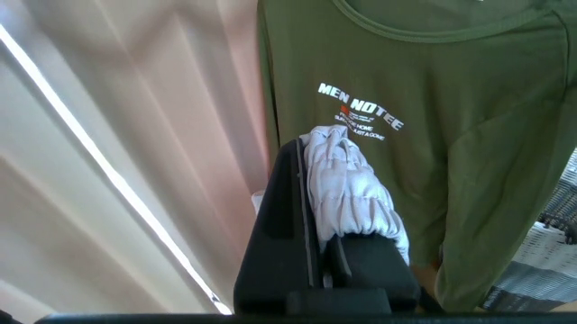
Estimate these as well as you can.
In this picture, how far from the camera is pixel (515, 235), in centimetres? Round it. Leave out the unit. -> 40
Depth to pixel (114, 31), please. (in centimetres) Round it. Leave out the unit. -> 40
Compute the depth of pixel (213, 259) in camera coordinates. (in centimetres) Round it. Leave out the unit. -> 73
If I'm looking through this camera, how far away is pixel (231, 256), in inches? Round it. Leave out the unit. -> 32
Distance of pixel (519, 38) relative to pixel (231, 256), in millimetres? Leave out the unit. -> 764
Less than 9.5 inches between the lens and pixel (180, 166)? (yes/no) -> no
